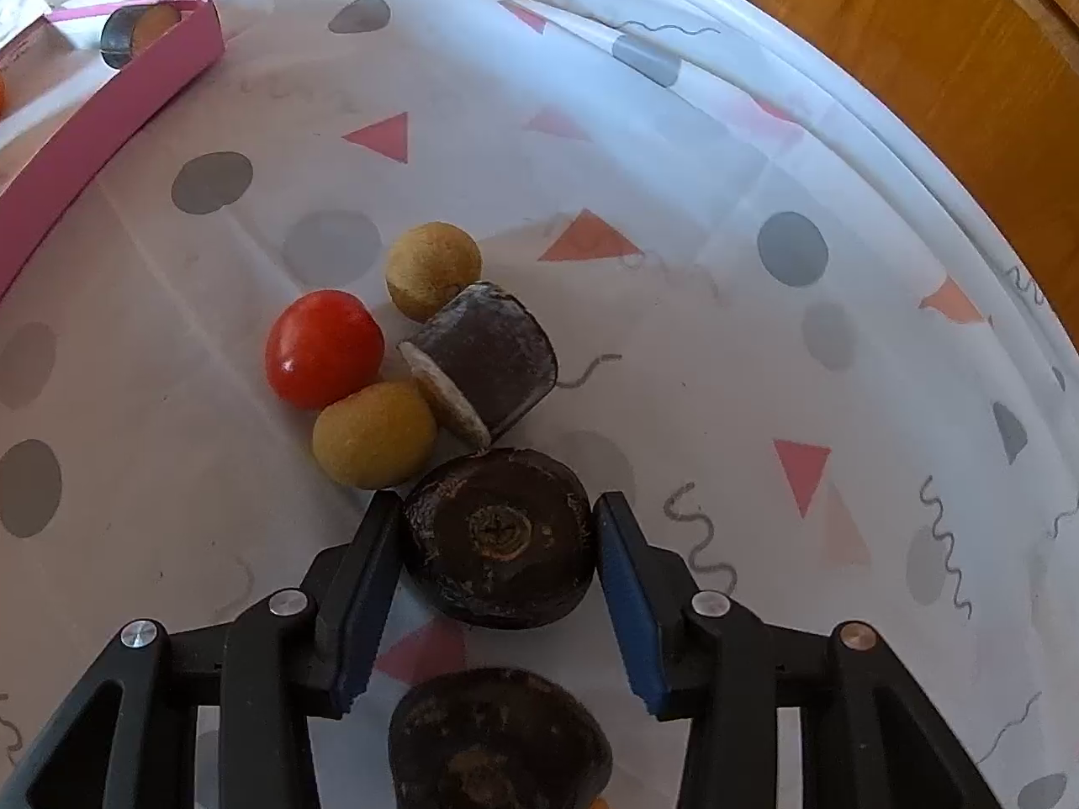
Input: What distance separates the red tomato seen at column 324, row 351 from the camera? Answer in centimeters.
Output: around 11.7 cm
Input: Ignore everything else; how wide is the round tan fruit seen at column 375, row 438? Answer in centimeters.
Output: around 2.8 cm
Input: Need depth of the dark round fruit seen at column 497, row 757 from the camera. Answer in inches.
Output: around 3.2 in
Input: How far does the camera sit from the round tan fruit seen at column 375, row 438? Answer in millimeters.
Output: around 109 mm
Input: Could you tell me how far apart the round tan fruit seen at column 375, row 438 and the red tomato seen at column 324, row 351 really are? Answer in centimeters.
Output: around 2.5 cm
